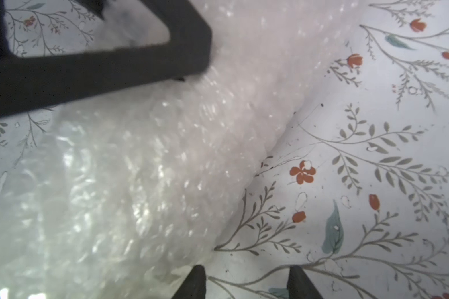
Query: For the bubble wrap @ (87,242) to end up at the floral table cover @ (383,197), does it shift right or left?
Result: right
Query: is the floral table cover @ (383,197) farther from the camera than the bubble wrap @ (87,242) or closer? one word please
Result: farther
